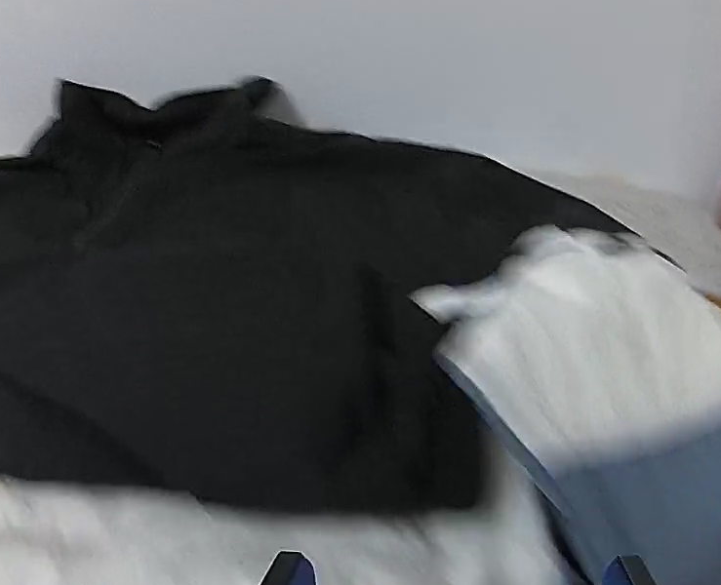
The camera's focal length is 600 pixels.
What's nearer the camera in this picture, point (208,352) or point (338,94)?
A) point (338,94) B) point (208,352)

B)

camera to point (208,382) distance pls
A) 11.6 in B) 33.4 in C) 19.6 in

A)

Is point (56,489) less than 15 in away from where the picture was taken?
A) No B) Yes

B)

